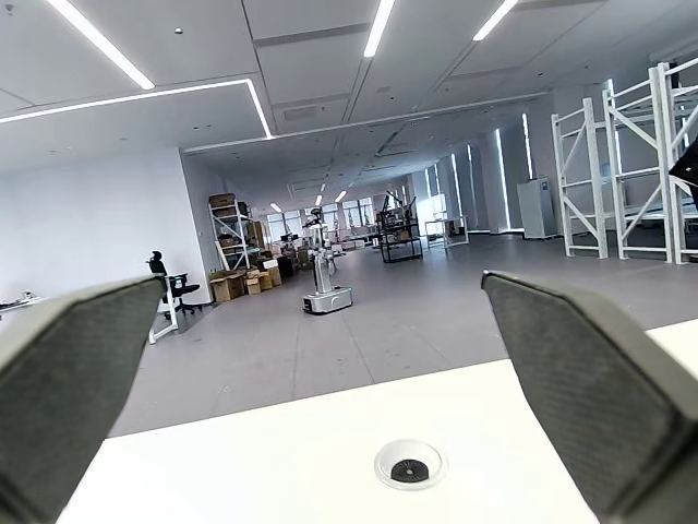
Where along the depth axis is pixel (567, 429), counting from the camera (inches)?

2.6 inches

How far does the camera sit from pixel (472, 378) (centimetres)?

39.1 centimetres

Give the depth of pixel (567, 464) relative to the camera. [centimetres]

6.8 centimetres

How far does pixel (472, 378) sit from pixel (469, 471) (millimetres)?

150 millimetres

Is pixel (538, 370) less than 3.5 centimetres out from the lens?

No

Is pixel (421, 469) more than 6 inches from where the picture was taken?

Yes

